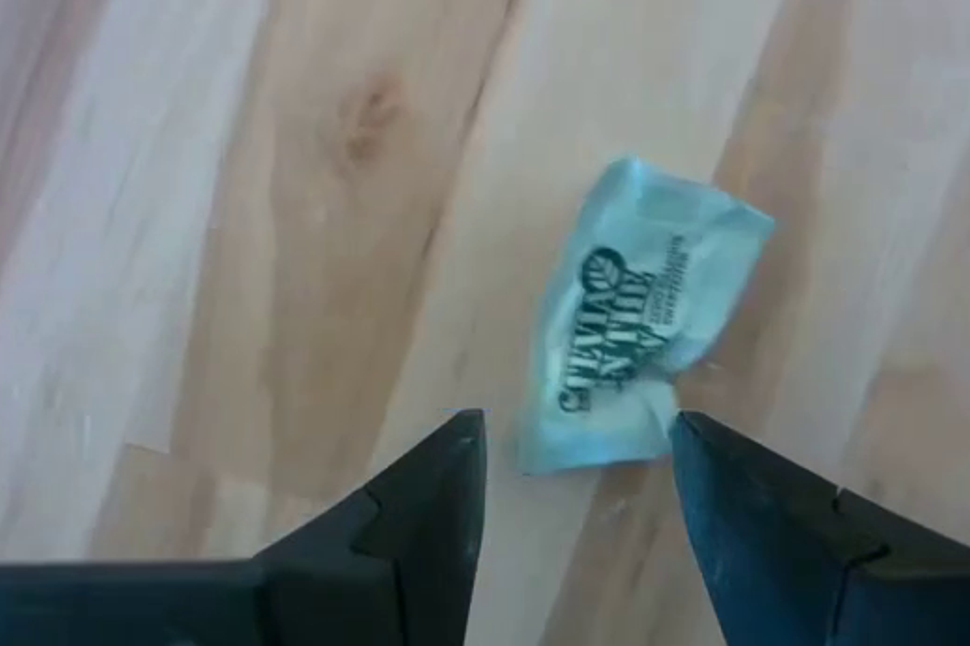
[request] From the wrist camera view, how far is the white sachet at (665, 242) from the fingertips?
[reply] 37 mm
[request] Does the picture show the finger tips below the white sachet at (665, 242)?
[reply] yes
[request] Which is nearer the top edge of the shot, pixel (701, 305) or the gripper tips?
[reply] pixel (701, 305)
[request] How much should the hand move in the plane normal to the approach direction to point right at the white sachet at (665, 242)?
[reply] right: 14 mm and up: 34 mm
